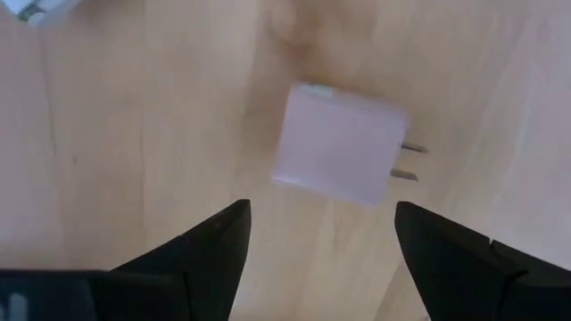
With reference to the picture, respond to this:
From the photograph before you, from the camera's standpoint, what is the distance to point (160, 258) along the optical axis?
2.51 inches

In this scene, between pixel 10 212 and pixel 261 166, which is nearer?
pixel 261 166

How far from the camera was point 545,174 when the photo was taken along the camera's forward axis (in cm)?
12.1

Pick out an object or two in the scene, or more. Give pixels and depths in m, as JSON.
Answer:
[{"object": "pink plug adapter", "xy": [341, 155], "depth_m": 0.093}]

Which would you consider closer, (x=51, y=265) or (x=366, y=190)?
(x=366, y=190)

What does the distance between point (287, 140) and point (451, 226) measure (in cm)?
5.4

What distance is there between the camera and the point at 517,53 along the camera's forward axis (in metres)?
0.107

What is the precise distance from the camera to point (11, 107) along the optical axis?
133mm

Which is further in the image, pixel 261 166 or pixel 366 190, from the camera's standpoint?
pixel 261 166

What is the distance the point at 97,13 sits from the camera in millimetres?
117

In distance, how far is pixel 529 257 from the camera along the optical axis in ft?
0.205

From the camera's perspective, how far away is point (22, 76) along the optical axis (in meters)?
0.128

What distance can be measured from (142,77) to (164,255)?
89 millimetres

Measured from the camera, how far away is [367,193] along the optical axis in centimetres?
9.7

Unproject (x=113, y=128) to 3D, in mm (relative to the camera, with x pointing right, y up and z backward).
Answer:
(-80, 16, -131)

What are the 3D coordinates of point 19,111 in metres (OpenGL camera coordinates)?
(-0.125, 0.024, -0.133)

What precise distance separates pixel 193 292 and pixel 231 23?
0.098 meters

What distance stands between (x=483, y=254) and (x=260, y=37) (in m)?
0.101
